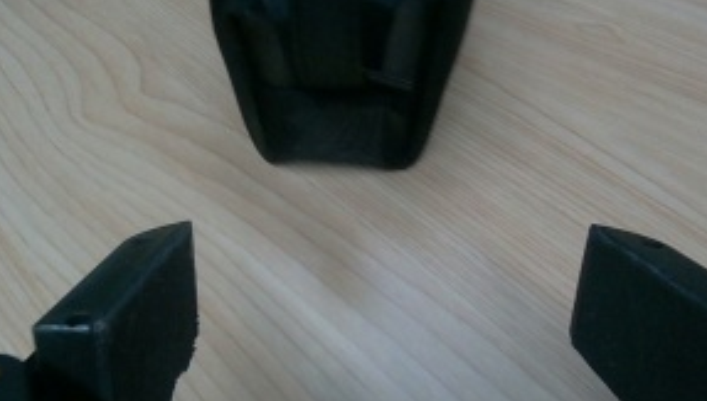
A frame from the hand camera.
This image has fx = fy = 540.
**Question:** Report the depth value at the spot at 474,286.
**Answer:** Approximately 0.154 meters

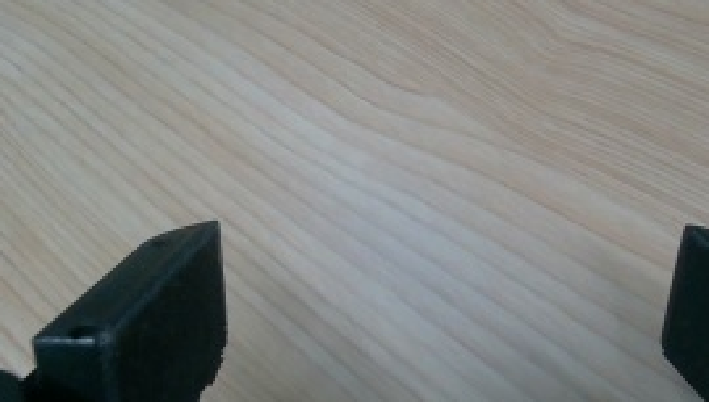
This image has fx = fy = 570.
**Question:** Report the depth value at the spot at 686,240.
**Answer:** Approximately 0.087 meters

